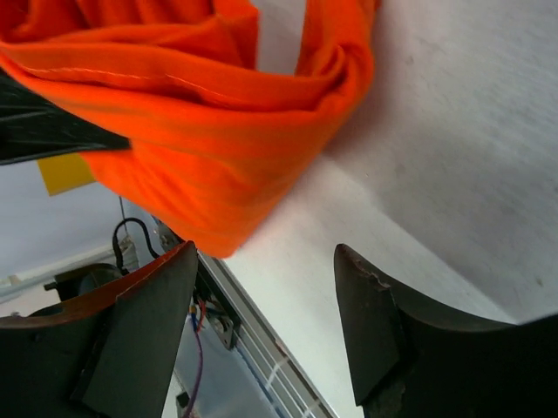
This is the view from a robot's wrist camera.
**Which of pixel (143, 311) or pixel (283, 200) is the shorter distance from the camera?**
pixel (143, 311)

**How much distance separates the camera from pixel (234, 352)? In m, please.**
about 0.423 m

**Depth estimate for pixel (447, 311), please. In m, please.**
about 0.078 m

**From where the camera stands, is pixel (437, 217) or pixel (523, 49) closer?**
pixel (523, 49)

